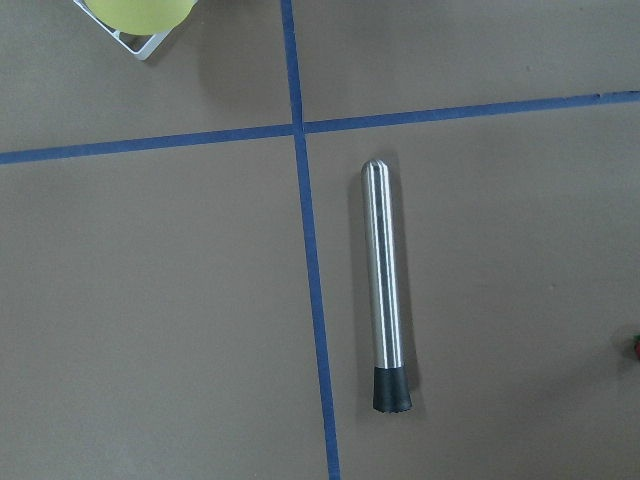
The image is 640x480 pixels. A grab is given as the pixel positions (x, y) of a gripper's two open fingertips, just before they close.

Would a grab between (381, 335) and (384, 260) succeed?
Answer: No

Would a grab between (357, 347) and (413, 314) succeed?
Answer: Yes

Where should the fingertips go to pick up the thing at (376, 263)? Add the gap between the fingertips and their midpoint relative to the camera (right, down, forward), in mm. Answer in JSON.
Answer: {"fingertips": [[345, 300], [420, 295]], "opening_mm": 65, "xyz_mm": [54, 48, 401]}

